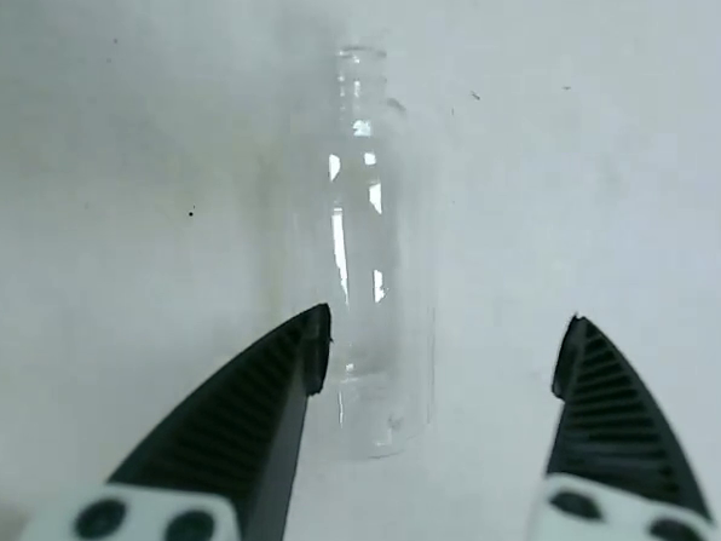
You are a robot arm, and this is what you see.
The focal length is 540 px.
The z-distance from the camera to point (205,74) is 16.1 centimeters.
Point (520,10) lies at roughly 15.9 centimeters from the camera.
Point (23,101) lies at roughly 16.2 centimeters from the camera.
